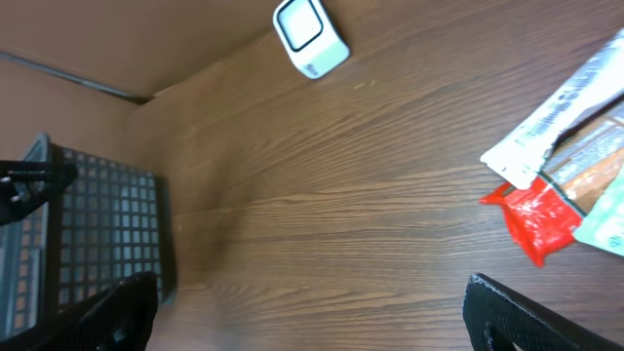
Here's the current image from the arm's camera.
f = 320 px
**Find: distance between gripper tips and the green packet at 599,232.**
36.0 cm

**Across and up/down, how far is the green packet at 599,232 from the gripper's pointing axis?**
right: 28.6 cm; down: 11.0 cm

